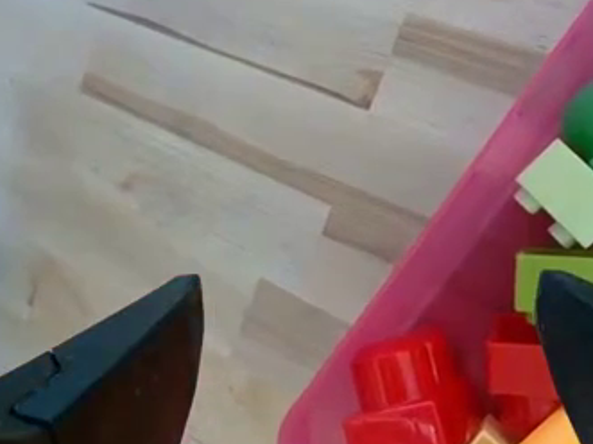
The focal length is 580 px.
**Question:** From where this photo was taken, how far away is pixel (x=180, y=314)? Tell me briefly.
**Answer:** Pixel (x=180, y=314) has a depth from the camera of 9.2 cm.

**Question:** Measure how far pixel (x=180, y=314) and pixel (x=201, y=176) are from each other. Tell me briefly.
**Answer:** The 3D distance between pixel (x=180, y=314) and pixel (x=201, y=176) comes to 19.6 cm.

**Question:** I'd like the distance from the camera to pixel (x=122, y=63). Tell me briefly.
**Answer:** Pixel (x=122, y=63) is at a depth of 30.0 cm.

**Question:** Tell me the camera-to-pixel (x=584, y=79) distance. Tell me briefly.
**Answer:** The distance between the lens and pixel (x=584, y=79) is 20.9 cm.

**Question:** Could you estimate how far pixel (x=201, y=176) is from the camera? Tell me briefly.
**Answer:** The range from the camera to pixel (x=201, y=176) is 28.2 cm.

